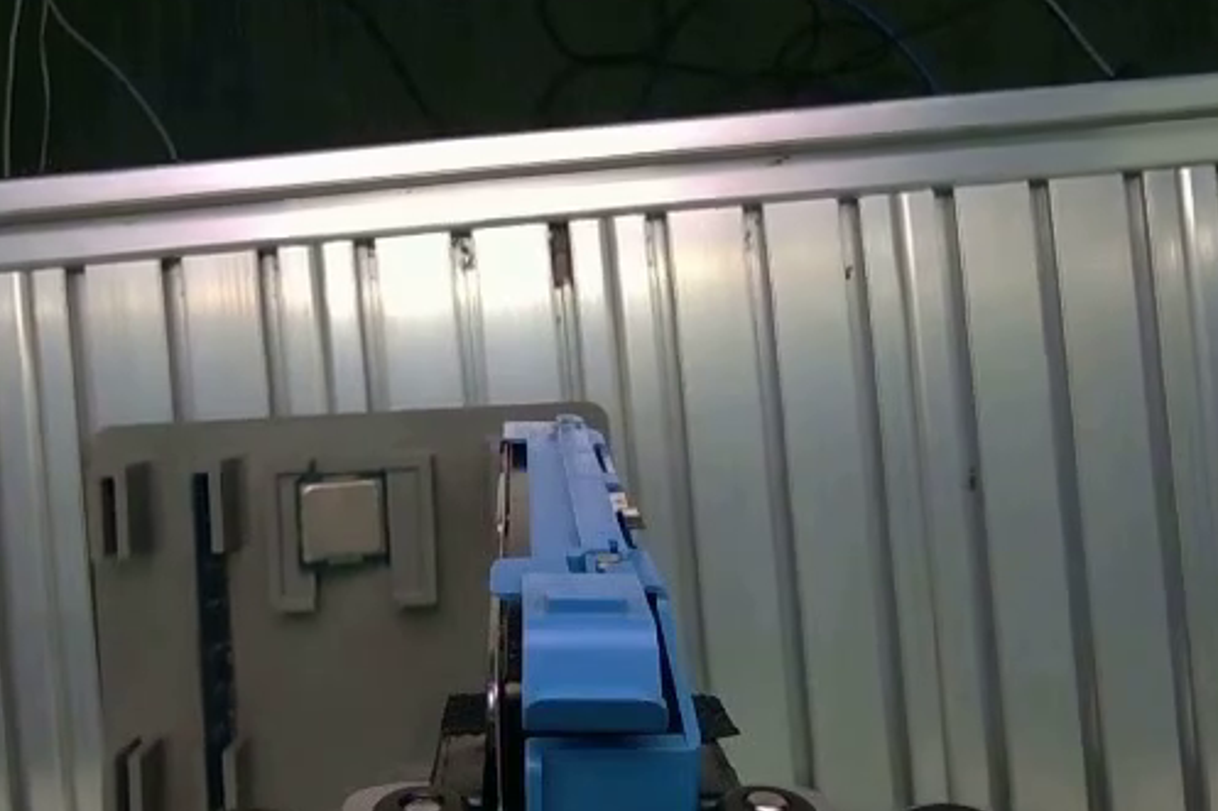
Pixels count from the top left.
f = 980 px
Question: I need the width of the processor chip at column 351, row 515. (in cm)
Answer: about 3.4 centimetres

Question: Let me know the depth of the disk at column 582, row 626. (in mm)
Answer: about 123 millimetres

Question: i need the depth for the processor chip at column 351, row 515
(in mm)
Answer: about 379 millimetres

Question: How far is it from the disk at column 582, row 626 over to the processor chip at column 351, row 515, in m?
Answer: about 0.267 metres

